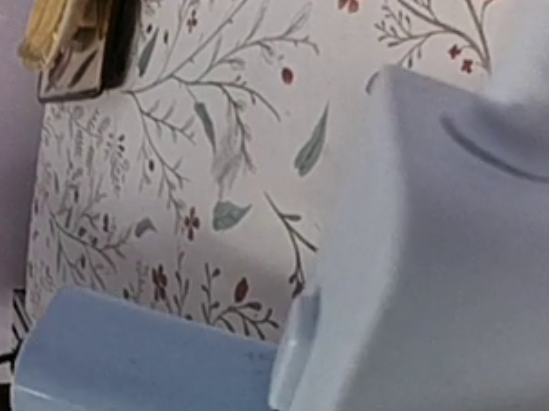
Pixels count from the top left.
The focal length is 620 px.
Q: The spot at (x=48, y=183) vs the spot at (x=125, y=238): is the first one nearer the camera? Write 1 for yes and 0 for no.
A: 0
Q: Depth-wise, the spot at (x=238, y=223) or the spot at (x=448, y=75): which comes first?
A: The spot at (x=448, y=75).
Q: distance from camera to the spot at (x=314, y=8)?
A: Roughly 215 mm.
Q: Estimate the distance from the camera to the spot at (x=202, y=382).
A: Roughly 93 mm.
